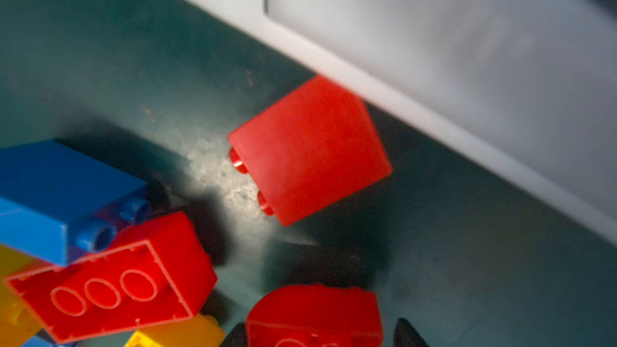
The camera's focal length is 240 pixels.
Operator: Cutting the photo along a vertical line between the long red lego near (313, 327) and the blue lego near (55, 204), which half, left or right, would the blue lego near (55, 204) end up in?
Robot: Left
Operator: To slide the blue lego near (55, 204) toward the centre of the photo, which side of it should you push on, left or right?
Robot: Left
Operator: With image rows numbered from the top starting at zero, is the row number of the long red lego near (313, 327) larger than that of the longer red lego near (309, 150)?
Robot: Yes
